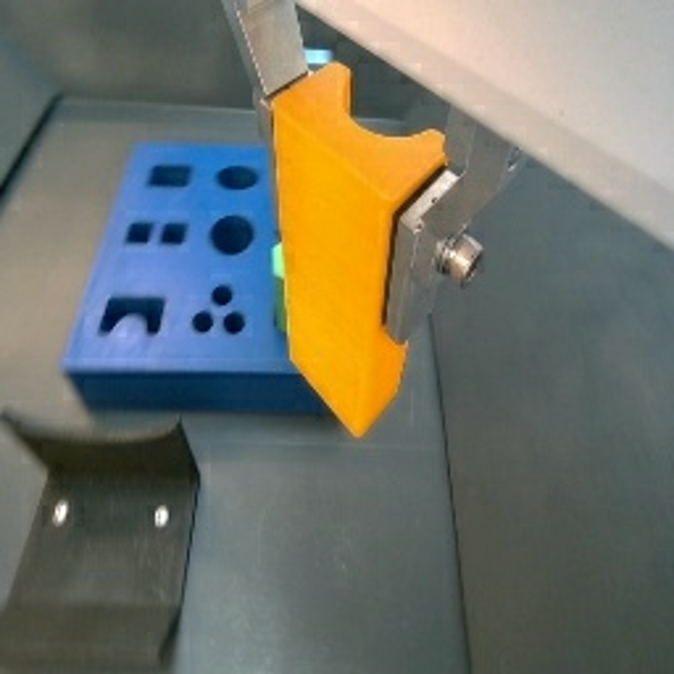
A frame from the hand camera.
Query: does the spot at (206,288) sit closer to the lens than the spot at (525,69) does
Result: no
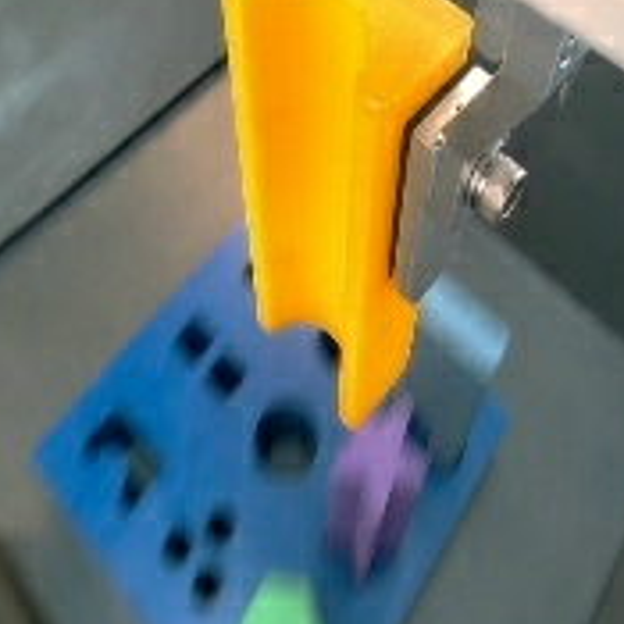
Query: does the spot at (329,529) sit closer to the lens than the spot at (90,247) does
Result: yes
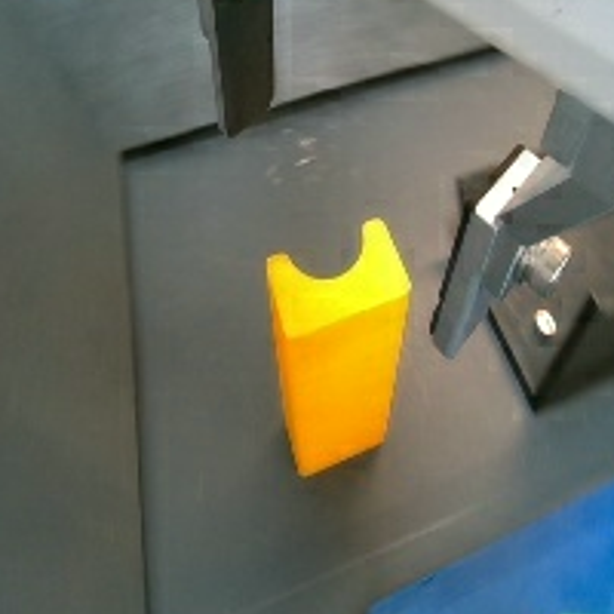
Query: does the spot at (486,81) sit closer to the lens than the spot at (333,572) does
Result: no
